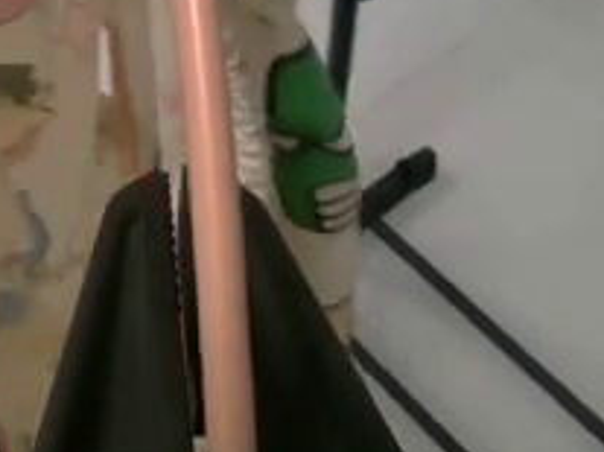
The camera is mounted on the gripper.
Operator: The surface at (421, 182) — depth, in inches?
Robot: 50.0in.
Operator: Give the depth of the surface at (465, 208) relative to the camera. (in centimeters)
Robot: Looks like 126.9cm.
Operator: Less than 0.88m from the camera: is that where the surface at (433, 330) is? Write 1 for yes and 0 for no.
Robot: 0
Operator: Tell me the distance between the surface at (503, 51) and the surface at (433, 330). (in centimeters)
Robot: 44.7cm
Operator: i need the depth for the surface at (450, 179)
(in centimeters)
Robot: It's about 129.1cm away.
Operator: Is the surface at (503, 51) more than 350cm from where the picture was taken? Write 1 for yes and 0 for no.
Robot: 0
